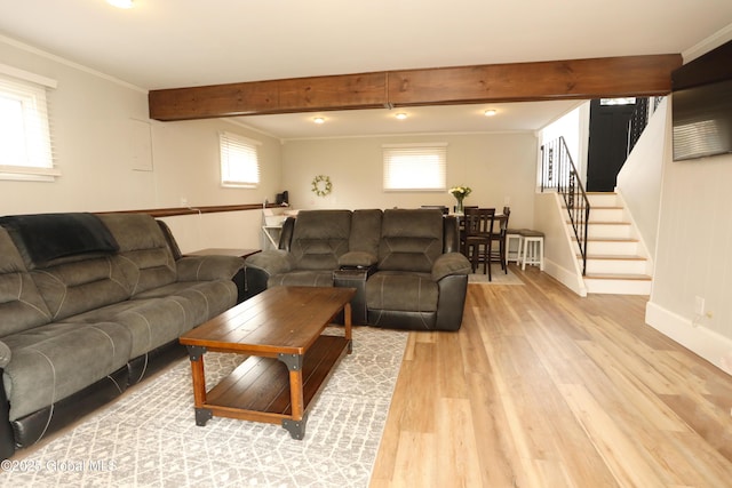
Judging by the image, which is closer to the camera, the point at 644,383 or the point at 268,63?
the point at 644,383

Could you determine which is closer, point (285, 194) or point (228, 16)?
point (228, 16)

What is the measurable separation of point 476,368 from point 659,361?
125cm

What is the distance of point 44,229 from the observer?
227cm

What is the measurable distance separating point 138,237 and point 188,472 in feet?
6.64

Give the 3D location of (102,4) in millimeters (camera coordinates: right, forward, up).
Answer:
(-1501, 2078, 1367)

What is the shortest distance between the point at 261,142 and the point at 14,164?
3623mm

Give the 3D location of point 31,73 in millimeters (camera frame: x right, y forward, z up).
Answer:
(-2363, 2578, 1203)

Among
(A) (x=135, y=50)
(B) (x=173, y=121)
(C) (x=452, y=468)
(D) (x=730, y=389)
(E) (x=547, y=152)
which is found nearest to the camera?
(C) (x=452, y=468)

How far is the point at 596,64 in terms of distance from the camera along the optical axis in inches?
115

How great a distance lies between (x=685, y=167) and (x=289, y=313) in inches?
124

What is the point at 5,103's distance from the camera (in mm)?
2482

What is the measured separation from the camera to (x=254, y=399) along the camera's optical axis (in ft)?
5.85

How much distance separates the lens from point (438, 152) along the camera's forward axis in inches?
244

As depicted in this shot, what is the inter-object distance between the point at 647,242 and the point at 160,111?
5.67 meters

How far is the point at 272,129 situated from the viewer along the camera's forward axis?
580 centimetres

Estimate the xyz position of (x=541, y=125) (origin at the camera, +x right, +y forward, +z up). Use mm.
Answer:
(2679, 5570, 1815)

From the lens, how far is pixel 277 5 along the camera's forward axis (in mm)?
2127

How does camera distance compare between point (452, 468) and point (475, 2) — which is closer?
point (452, 468)

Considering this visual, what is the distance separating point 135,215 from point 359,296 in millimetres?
1965

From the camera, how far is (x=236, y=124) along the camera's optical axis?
203 inches

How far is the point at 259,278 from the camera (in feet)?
10.8

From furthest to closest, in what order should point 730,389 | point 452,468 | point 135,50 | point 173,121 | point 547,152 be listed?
point 547,152 → point 173,121 → point 135,50 → point 730,389 → point 452,468
